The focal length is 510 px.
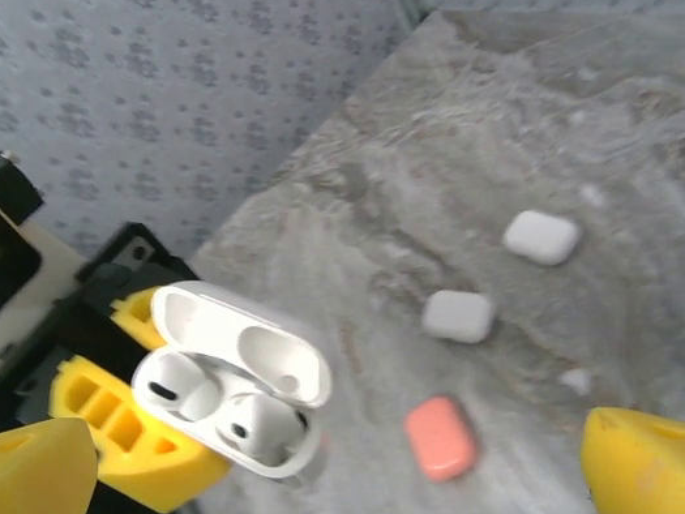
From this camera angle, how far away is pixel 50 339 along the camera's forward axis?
183 millimetres

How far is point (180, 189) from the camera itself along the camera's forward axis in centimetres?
76.3

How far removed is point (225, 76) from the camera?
74.0cm

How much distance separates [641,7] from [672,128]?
0.740ft

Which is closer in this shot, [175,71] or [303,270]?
[303,270]

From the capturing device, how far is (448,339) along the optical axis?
1.479ft

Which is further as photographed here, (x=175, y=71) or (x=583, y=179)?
(x=175, y=71)

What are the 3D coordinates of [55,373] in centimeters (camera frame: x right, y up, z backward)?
(-9.8, -4.0, -17.1)

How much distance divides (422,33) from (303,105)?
22.1 centimetres

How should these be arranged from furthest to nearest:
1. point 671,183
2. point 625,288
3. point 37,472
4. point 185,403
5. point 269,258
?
1. point 269,258
2. point 671,183
3. point 625,288
4. point 185,403
5. point 37,472

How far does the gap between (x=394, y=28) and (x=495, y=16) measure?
0.21 meters

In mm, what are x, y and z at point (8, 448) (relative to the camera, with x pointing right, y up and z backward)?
(-52, -30, -78)

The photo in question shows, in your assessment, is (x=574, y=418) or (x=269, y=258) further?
(x=269, y=258)

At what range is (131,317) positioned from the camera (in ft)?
0.58

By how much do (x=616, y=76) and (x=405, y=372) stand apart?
386 mm

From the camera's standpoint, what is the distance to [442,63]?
28.34 inches

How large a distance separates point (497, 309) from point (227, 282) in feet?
1.17

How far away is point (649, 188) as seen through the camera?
442mm

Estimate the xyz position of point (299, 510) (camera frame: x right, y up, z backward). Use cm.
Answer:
(-3.6, -21.0, -42.4)

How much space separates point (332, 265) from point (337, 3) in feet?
1.54

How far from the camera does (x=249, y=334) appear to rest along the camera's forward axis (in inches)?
5.35

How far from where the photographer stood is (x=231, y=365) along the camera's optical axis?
14.1 cm

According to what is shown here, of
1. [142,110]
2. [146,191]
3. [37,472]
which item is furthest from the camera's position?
[146,191]
